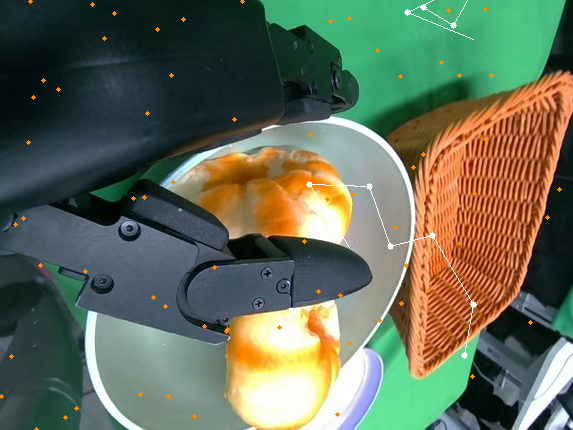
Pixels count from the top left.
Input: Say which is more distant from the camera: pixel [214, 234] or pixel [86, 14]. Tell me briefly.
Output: Given pixel [214, 234] and pixel [86, 14], the farther one from the lens is pixel [214, 234].
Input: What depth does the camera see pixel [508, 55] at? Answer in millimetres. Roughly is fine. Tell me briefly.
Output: The range from the camera to pixel [508, 55] is 371 millimetres.
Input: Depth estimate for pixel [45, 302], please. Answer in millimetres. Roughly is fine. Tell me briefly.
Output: The distance between the lens and pixel [45, 302] is 549 millimetres.
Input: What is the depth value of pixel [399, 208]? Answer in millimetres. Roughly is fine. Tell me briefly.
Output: Pixel [399, 208] has a depth from the camera of 251 millimetres.
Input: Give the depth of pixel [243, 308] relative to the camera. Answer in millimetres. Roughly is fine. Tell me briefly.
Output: The camera is separated from pixel [243, 308] by 109 millimetres.
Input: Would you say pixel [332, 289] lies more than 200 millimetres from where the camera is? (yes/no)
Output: No
